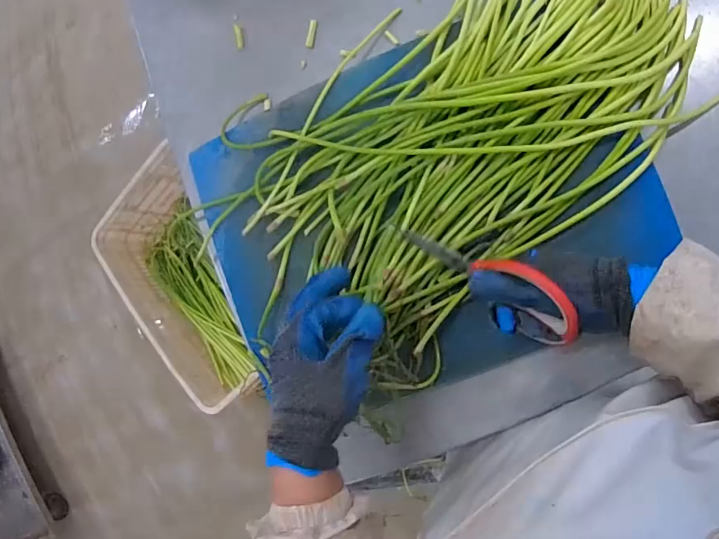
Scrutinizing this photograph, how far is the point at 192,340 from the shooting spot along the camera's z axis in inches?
52.81

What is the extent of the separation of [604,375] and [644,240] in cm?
14.2

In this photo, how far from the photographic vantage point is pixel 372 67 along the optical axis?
49.9 centimetres

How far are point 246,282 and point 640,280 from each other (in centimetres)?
39.4

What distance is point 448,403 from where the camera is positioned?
0.51 metres

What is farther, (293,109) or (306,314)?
(293,109)

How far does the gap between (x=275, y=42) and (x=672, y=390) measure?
0.56 meters

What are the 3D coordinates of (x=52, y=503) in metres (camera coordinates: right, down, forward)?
(-1.306, 1.009, 1.688)

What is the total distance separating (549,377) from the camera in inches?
19.00

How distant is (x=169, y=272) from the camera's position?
54.41 inches

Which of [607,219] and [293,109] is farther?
[293,109]

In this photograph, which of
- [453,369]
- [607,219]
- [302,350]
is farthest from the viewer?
[453,369]

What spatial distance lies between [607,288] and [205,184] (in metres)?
0.44

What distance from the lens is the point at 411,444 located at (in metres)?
0.53

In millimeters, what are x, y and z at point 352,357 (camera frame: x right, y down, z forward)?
(-5, 64, 364)

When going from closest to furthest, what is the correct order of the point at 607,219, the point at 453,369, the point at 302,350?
the point at 302,350 < the point at 607,219 < the point at 453,369

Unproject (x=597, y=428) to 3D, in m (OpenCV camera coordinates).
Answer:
(0.150, 0.100, 0.280)

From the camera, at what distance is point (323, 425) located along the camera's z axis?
34.1cm

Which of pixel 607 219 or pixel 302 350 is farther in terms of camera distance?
pixel 607 219

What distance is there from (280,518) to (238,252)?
298mm

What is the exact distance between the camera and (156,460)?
166.5cm

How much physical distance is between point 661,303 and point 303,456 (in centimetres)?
27.1

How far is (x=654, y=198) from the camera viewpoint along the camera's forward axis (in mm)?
428
